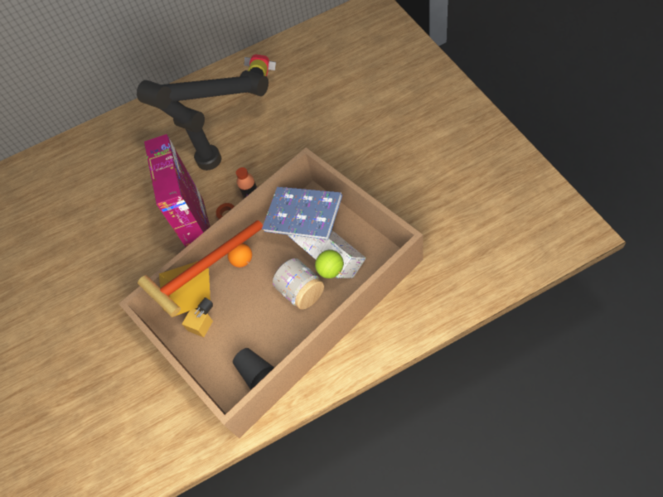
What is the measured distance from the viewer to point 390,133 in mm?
1703

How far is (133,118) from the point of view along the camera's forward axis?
6.138 feet

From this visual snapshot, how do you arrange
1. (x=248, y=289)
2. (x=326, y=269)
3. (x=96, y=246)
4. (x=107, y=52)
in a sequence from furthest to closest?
(x=107, y=52) > (x=96, y=246) > (x=248, y=289) > (x=326, y=269)

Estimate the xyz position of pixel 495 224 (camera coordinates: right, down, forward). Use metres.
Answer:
(0.409, -0.059, 1.511)

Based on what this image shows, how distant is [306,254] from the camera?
60.54 inches

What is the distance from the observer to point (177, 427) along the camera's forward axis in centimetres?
135.9

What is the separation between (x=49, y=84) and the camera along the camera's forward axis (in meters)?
1.74

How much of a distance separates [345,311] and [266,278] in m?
0.28

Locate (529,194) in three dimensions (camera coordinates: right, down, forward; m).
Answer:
(0.504, -0.138, 1.542)

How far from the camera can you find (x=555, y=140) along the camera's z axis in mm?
2483

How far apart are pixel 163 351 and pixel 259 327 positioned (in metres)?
0.24

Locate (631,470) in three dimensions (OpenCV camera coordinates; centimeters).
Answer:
(91.0, 67.2, 183.4)

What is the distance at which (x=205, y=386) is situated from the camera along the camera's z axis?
54.98 inches

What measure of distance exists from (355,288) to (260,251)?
0.899 feet

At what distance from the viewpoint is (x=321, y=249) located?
1449mm

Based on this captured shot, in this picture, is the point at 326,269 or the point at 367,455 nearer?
the point at 326,269

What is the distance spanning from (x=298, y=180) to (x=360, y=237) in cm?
23.0

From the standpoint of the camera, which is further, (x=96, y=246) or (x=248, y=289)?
(x=96, y=246)

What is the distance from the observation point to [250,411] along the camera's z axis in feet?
4.21

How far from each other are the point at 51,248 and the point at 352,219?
0.83 metres

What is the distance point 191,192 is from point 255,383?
1.618 ft

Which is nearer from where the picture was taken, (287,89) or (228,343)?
(228,343)

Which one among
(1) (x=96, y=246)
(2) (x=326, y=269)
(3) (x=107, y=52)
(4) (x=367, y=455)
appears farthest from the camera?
(4) (x=367, y=455)
